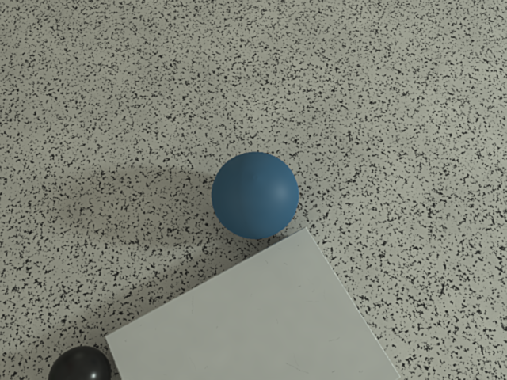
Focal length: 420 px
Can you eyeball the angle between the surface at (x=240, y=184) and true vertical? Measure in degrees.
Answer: 69 deg
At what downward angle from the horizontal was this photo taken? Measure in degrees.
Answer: 67 deg
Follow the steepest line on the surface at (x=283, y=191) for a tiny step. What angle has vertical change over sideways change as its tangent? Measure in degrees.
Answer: 39 deg
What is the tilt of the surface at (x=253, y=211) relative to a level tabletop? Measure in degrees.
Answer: 42 deg
